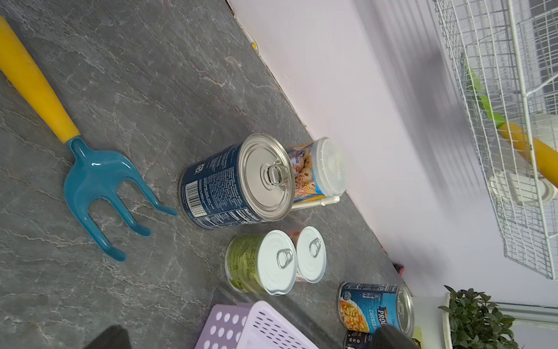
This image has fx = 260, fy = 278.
Prompt: Give the pixel coordinates of the blue garden fork.
Response: column 94, row 185

Prompt: Compute the depth of the spot at column 420, row 130 in camera coordinates. Give it in mm.
Response: The distance between the lens and the spot at column 420, row 130 is 553 millimetres.

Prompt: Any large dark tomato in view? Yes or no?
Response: no

